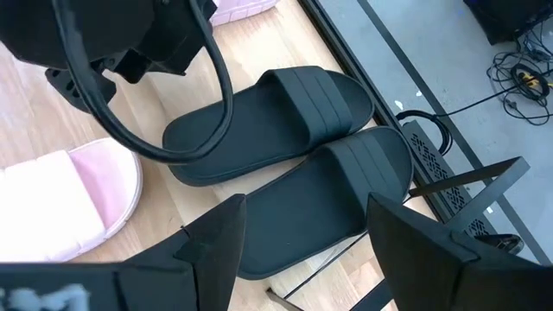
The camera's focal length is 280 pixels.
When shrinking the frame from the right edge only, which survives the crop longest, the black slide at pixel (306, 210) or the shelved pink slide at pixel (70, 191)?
the shelved pink slide
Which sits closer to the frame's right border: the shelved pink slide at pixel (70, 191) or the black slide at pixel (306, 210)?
the black slide
